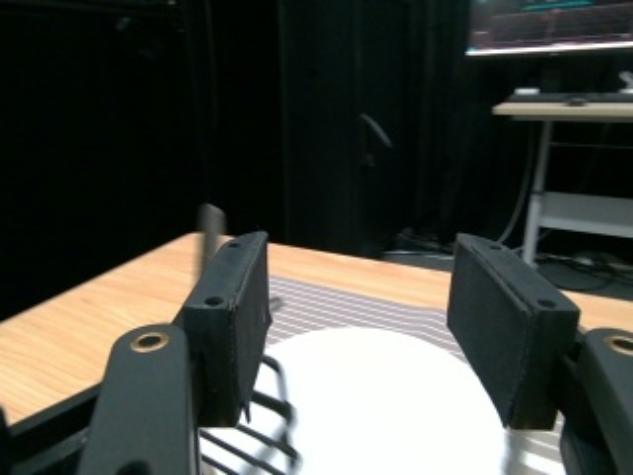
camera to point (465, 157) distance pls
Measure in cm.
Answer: 195
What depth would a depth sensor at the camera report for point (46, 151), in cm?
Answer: 114
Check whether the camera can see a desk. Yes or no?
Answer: Yes
